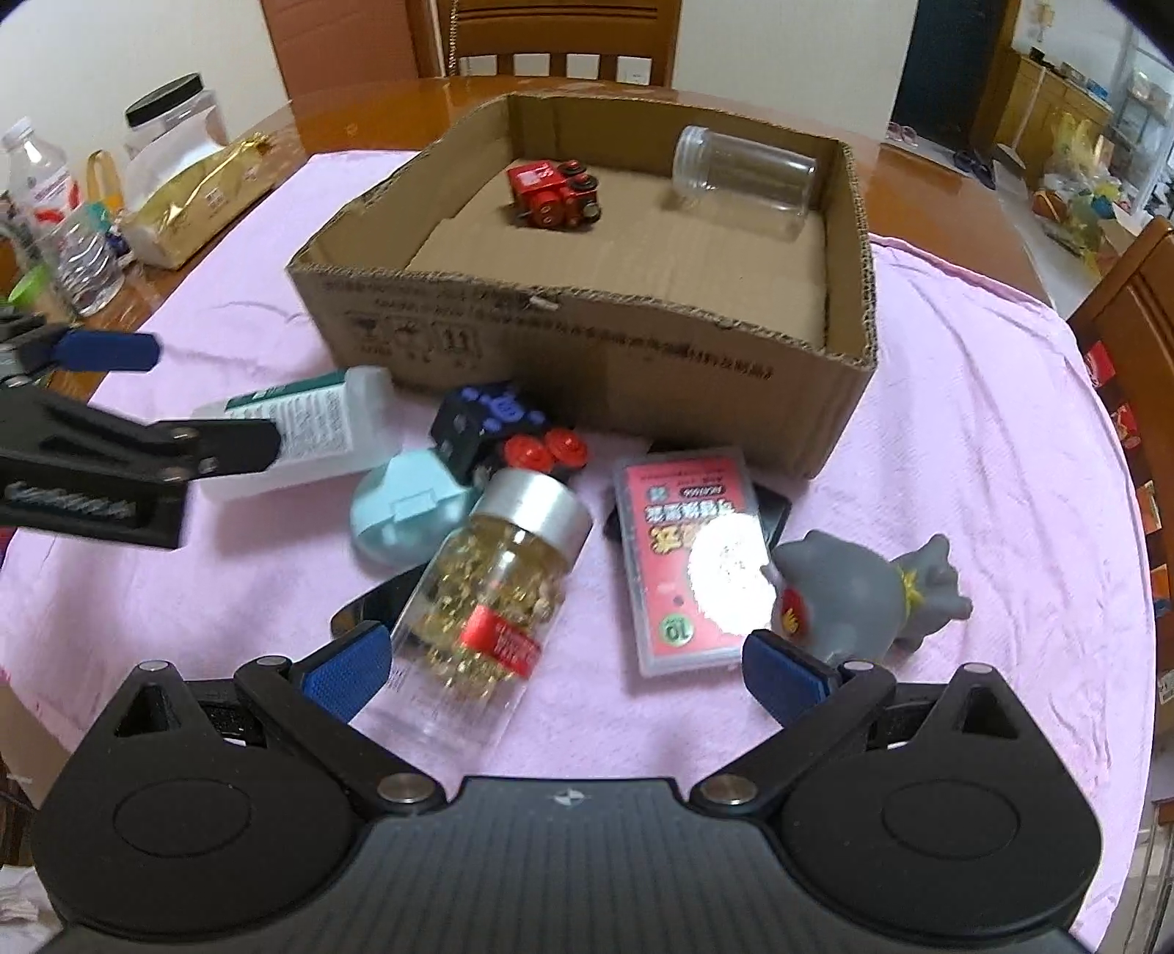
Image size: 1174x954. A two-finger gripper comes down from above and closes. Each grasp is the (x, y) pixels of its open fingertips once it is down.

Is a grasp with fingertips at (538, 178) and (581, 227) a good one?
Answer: Yes

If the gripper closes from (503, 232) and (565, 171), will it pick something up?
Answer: Yes

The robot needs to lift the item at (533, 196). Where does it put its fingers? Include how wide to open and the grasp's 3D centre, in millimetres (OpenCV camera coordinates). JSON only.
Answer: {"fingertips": [[492, 203], [613, 200]], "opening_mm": 77, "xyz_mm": [-10, -193, 310]}

